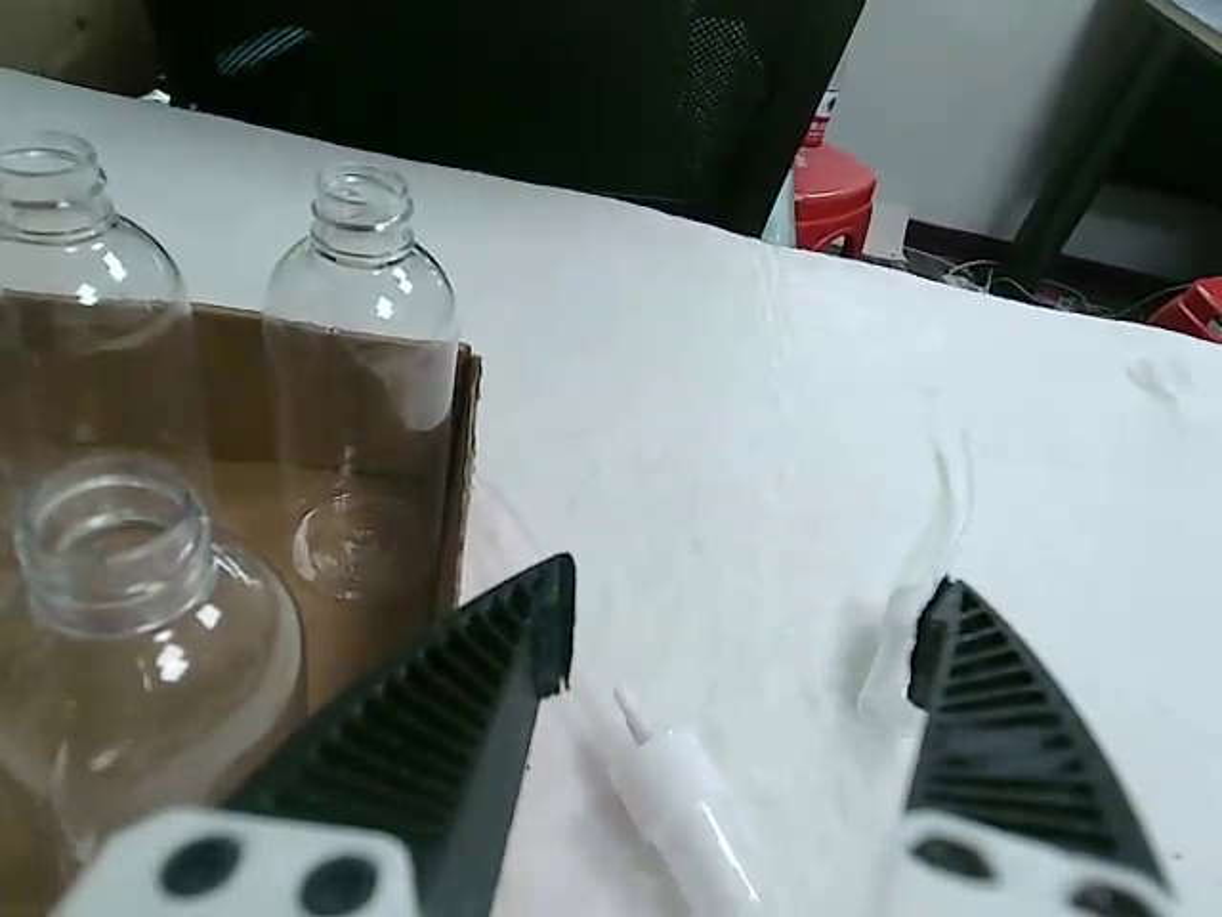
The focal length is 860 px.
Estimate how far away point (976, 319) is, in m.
0.409
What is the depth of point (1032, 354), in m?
0.398
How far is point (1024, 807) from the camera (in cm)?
8.0
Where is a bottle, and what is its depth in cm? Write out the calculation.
Position in the image: (358, 316)
Endpoints: (277, 391), (448, 404)
Size in pixels = √((448 − 277)² + (404 − 391)²) = 171 px
Real size ≈ 3.6 cm
Depth = focal length × real size ÷ size in pixels = 860 × 3.6 ÷ 171 = 18.1 cm
